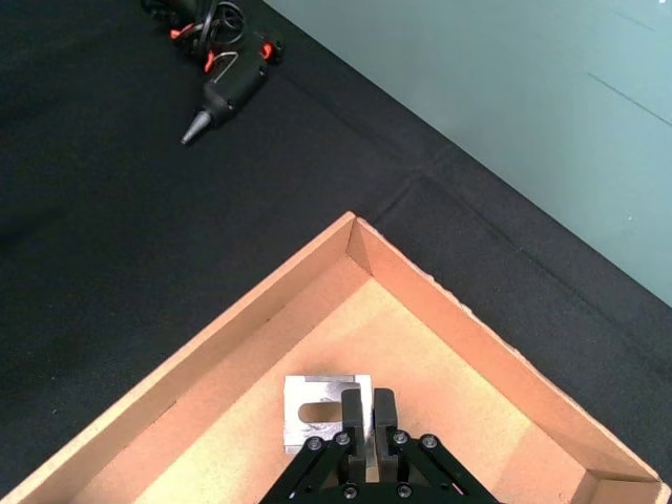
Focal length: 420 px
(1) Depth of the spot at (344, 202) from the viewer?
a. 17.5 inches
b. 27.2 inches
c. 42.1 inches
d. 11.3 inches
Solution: d
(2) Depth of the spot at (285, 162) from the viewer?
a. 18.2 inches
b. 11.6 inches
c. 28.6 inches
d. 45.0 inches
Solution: b
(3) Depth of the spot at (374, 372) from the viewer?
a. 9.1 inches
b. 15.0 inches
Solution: a
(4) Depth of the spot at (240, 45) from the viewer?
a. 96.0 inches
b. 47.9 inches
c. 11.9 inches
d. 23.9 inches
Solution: c
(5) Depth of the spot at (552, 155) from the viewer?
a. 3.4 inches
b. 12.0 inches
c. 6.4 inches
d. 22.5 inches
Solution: d
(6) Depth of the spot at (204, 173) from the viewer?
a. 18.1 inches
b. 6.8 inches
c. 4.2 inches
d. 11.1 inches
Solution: d
